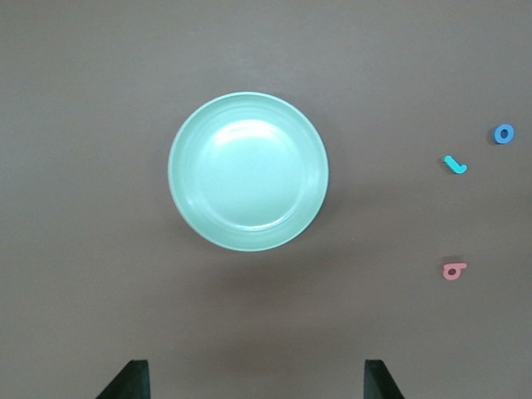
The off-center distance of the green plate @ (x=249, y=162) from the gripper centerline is 3.0 centimeters left.
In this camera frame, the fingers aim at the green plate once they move up.
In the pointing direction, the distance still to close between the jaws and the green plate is 31.7 centimeters.
